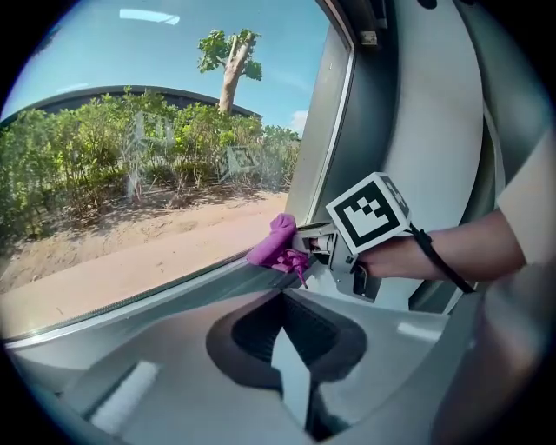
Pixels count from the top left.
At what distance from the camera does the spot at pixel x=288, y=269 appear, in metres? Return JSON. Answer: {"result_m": 0.223}
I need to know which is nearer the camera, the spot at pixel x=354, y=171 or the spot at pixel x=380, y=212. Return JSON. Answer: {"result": "spot at pixel x=380, y=212"}
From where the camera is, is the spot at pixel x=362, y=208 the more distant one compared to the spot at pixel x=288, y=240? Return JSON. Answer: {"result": false}
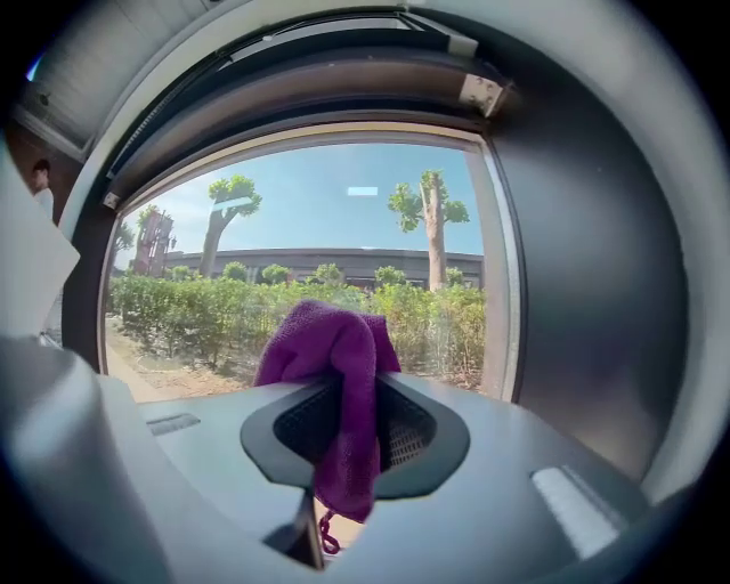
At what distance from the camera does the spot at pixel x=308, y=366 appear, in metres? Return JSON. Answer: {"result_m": 0.093}
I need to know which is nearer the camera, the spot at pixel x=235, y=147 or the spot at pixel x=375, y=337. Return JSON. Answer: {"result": "spot at pixel x=375, y=337"}
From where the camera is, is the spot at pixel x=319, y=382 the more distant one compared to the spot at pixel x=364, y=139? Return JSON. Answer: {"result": false}
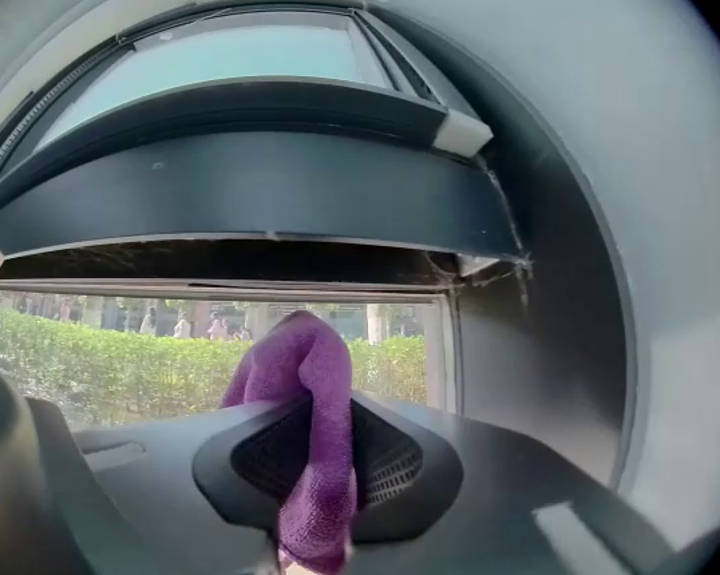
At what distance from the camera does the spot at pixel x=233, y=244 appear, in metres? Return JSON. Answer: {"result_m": 0.123}
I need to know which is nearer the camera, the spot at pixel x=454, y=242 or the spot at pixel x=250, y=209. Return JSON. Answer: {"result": "spot at pixel x=250, y=209"}
